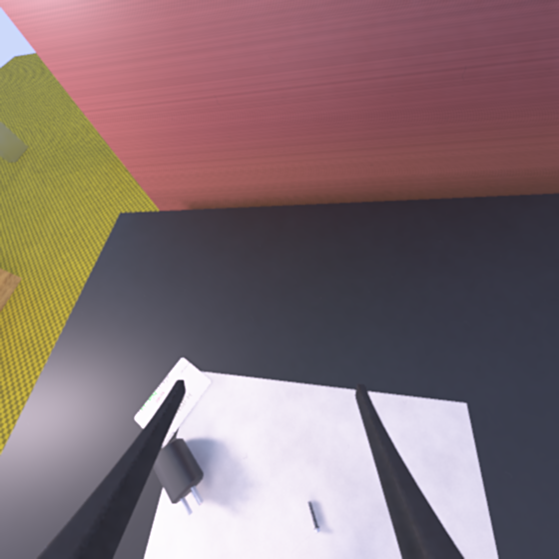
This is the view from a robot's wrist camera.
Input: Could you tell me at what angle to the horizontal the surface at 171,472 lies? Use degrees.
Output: 1°
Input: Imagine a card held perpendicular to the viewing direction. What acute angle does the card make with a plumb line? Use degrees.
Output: 61°
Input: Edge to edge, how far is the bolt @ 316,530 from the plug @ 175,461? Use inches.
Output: 4 in
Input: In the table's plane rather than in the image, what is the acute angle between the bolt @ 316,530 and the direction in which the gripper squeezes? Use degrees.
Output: 71°
